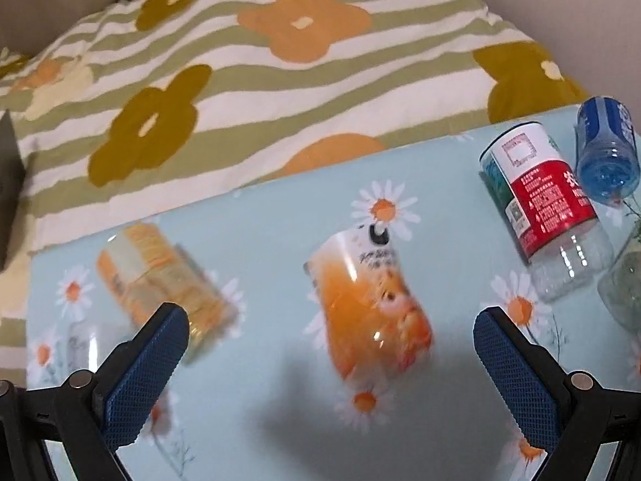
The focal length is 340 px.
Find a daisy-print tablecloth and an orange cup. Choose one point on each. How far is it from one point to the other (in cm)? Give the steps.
Daisy-print tablecloth: pixel (279, 480), depth ≈ 17.2 cm
Orange cup: pixel (371, 308), depth ≈ 17.2 cm
Difference across the image ≈ 14.0 cm
Depth difference = 17.2 - 17.2 = 0.0 cm
Straight-line distance = √(difference across the image² + depth difference²) = √(14.0² + 0.0²) = 14.0 cm
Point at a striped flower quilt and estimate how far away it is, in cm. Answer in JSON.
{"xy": [224, 65], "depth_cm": 57.9}
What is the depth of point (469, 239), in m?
0.247
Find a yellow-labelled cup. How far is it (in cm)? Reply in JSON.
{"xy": [152, 281], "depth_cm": 18.4}
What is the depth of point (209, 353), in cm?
21.6
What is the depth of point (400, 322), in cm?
16.7
